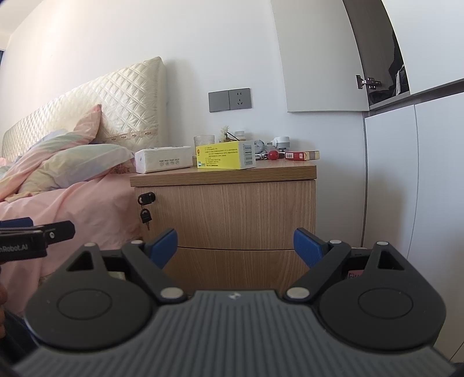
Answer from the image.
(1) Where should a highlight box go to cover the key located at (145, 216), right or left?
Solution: left
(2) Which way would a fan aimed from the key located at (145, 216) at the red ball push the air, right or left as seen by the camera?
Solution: right
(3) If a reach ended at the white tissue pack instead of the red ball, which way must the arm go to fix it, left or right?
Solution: right
